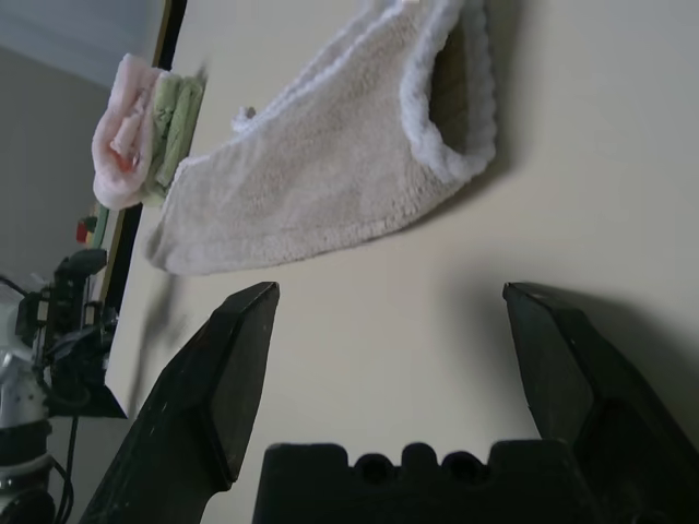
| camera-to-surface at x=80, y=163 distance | 84.5 inches |
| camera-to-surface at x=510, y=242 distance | 5.2 inches |
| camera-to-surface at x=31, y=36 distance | 80.1 inches |
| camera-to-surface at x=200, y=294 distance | 14.9 inches |
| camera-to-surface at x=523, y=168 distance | 5.3 inches |
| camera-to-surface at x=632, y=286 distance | 4.0 inches |
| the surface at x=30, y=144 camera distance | 80.6 inches |
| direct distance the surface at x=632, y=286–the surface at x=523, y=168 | 1.9 inches |
